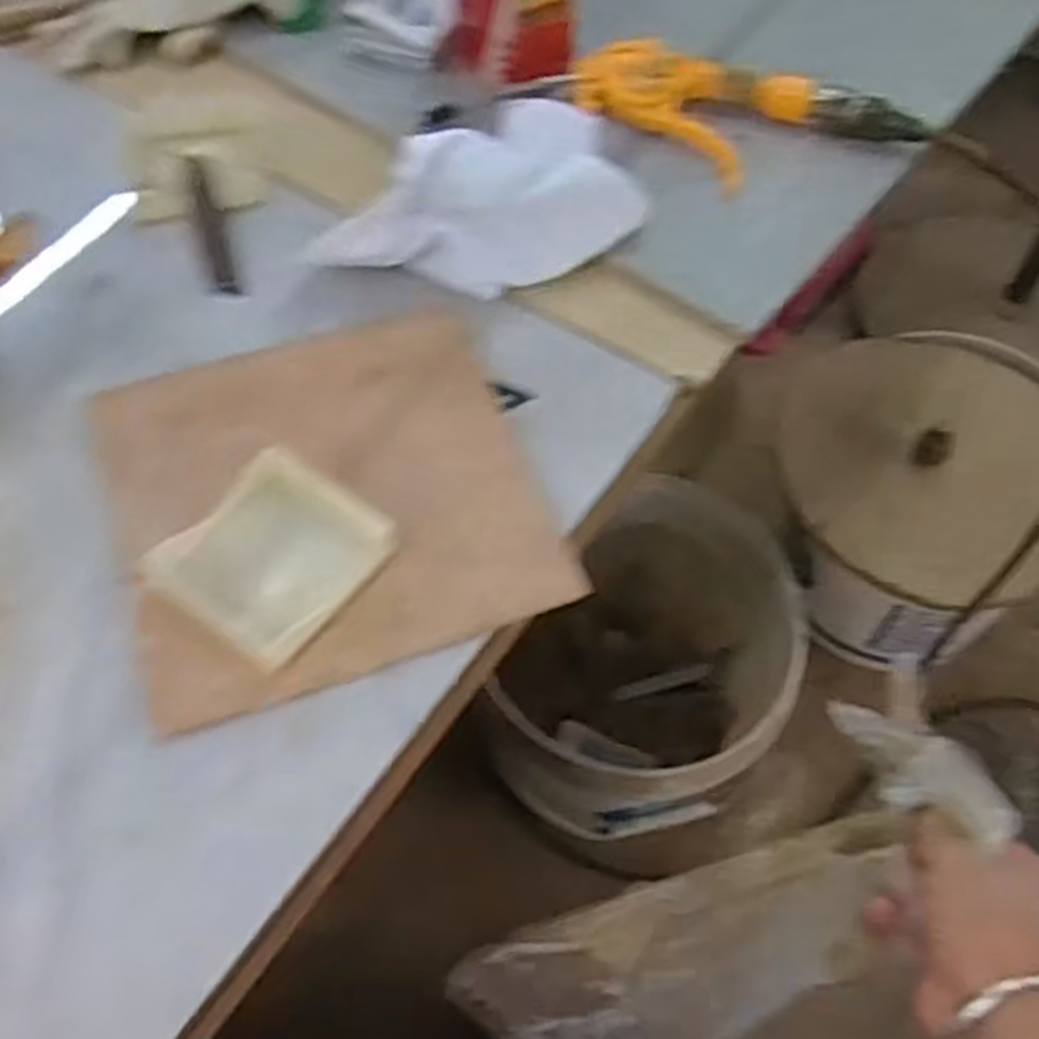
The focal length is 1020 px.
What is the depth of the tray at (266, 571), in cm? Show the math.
Edge pixels: (337, 484), (200, 625)
Actual size across the line of sight ≈ 8.3 cm
Size in pixels = √((337 - 200)² + (625 - 484)²) = 197 px
Depth = focal length × actual size / size in pixels = 1020 × 8.3 / 197 = 43.0 cm
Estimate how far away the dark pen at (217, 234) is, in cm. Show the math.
Edge pixels: (195, 157), (227, 295)
Actual size across the line of sight ≈ 7.5 cm
Size in pixels = √((227 - 195)² + (295 - 157)²) = 142 px
Depth = focal length × actual size / size in pixels = 1020 × 7.5 / 142 = 53.9 cm
